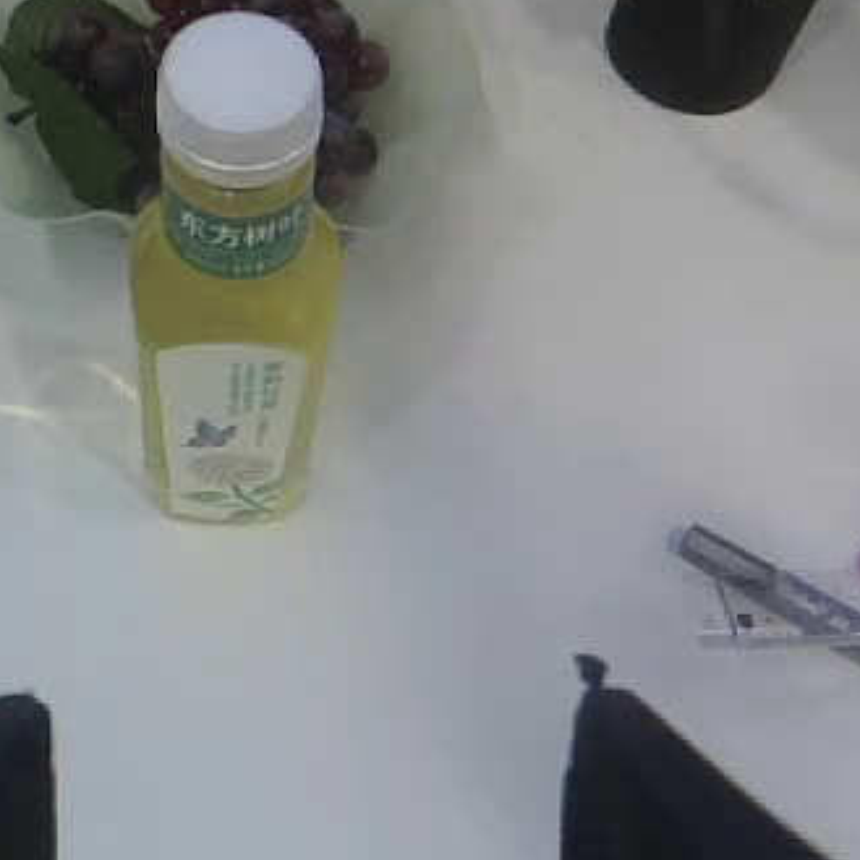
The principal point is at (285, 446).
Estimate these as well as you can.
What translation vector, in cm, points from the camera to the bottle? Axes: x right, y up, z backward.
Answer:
-1.3, 4.8, -34.2
